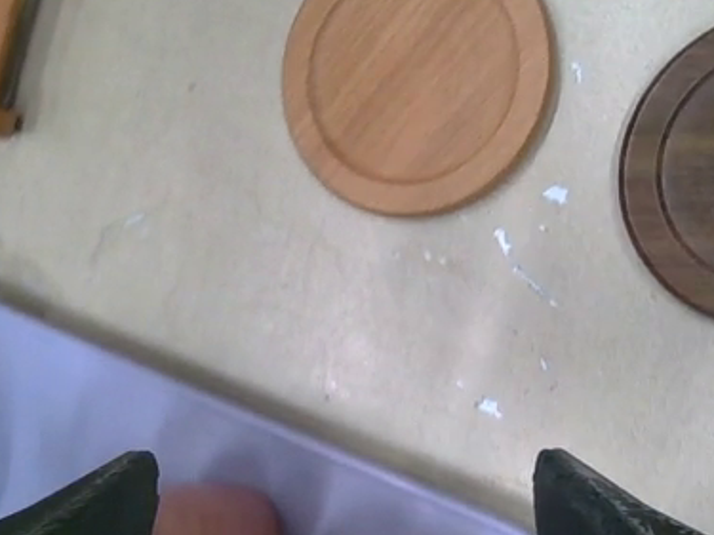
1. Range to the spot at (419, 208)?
I'd say 24.0 cm.
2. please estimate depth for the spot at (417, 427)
The spot at (417, 427) sits about 24.8 cm away.
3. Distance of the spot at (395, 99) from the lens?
The spot at (395, 99) sits about 24.4 cm away.
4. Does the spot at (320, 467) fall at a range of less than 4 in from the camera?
no
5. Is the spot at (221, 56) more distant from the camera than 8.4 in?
yes
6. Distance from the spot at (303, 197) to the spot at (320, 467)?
9.5 cm or so.
